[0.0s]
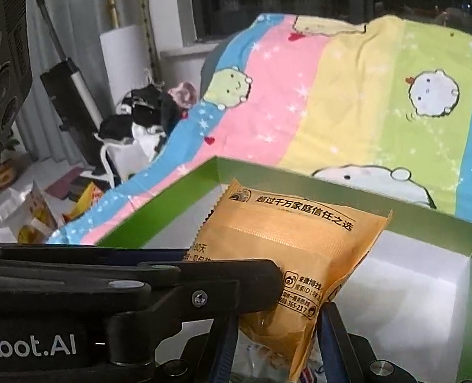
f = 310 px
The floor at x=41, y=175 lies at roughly 166.6cm from the camera.
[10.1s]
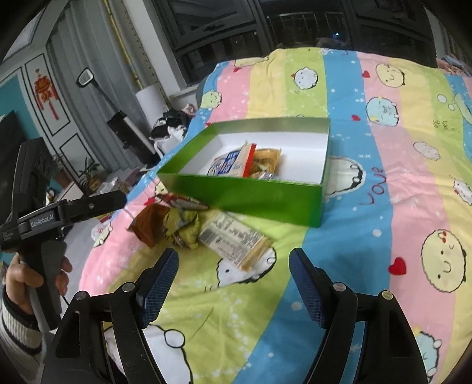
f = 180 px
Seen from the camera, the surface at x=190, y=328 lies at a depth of 15.9cm.
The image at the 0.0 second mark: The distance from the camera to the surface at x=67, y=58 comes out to 99.9cm.
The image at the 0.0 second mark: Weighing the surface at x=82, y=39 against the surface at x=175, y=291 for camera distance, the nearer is the surface at x=175, y=291.
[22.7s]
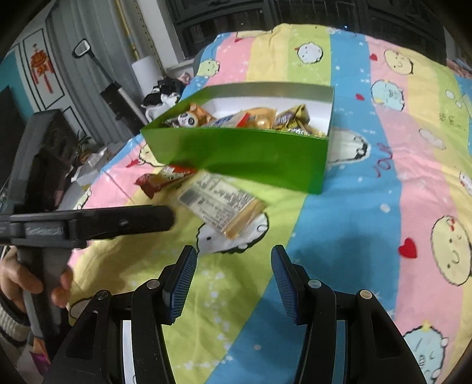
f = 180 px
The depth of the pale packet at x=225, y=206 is 18.4cm.
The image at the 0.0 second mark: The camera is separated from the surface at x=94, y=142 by 121.2cm.
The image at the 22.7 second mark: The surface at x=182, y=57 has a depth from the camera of 95.8cm.
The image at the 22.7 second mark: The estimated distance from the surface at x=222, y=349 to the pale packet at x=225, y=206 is 13.3cm.
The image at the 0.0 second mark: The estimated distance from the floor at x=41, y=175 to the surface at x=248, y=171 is 185.9cm.
